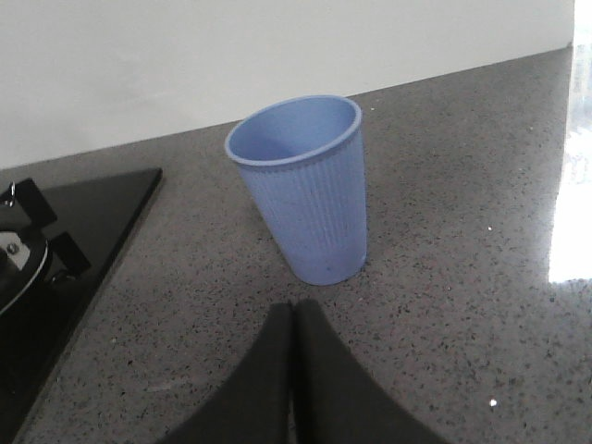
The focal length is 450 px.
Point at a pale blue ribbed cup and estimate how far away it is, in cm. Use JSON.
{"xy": [324, 227], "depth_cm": 26.6}
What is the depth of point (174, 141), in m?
0.57
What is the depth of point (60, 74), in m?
0.55
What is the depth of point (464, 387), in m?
0.23
